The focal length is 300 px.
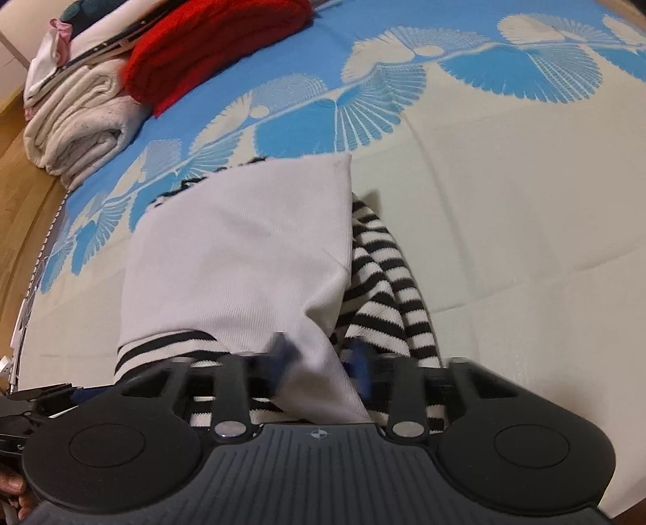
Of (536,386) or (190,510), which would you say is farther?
(536,386)

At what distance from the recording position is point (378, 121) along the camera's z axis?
30.9 centimetres

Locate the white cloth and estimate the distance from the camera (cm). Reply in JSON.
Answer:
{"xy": [242, 250], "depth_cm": 16.9}

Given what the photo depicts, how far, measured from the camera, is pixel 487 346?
16.8cm

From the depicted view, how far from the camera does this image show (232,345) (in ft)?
0.48

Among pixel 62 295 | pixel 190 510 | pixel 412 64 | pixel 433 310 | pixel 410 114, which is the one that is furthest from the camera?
pixel 62 295

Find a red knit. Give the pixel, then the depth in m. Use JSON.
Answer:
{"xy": [209, 45], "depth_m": 0.604}

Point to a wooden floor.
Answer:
(16, 161)

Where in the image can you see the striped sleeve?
[387, 282]

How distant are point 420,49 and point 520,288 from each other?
39.8cm

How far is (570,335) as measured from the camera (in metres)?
0.14

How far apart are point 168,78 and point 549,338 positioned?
3.238 feet

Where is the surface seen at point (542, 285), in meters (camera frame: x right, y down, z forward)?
(0.153, 0.010, 0.166)

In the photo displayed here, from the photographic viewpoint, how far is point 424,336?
0.549 ft

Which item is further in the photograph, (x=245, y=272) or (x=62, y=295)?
(x=62, y=295)

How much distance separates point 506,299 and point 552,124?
204mm

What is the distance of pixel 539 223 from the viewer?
18.4 centimetres

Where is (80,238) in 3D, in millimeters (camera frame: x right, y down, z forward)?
(-615, -83, 596)

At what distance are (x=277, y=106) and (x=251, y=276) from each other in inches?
14.88

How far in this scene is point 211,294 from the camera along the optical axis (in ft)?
0.53

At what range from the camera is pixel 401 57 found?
36.2 cm
